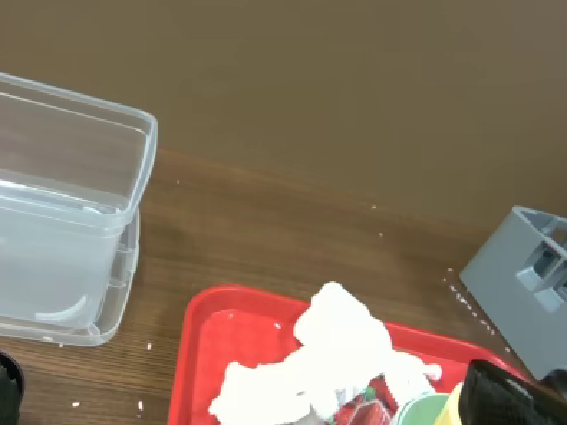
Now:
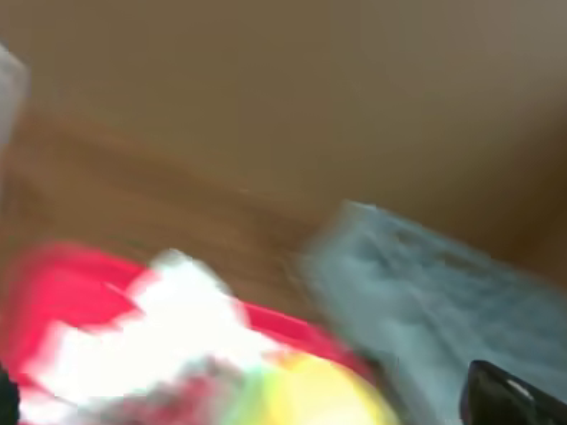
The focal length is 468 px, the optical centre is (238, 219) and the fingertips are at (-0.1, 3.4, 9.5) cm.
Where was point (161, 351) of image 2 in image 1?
[321, 378]
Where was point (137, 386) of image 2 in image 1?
[301, 416]
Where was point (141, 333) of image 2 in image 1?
[300, 363]
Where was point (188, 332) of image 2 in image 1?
[347, 357]
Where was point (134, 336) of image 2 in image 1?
[294, 367]
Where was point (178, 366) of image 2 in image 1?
[339, 393]
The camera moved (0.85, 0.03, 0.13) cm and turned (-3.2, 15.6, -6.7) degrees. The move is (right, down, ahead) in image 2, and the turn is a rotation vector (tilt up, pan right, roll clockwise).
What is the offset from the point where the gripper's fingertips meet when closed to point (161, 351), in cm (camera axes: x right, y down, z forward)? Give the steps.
Match in image 1: (321, 378)
Lens distortion: small, but the parallax is too slight for a reliable depth
Depth ≈ 30.1 cm
Right of the camera = (x - centre x) · depth / focal length = (161 - 238) · 30.1 / 468 = -5.0 cm
Down from the camera = (y - centre y) · depth / focal length = (351 - 219) · 30.1 / 468 = 8.5 cm
From the fingertips = (right, down, depth) - fingertips = (-5.0, 8.5, 30.1) - (-0.1, 3.4, 9.5) = (-4.9, 5.1, 20.6) cm
Between the fingers? no
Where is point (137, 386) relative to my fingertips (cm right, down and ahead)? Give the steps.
Match in image 1: (301, 416)
Lens distortion: small, but the parallax is too slight for a reliable depth
Depth ≈ 26.5 cm
Right of the camera ≈ -5.8 cm
Down from the camera ≈ 9.6 cm
From the fingertips = (right, down, depth) - fingertips = (-5.8, 9.6, 26.5) - (-0.1, 3.4, 9.5) = (-5.7, 6.2, 17.0) cm
Between the fingers? no
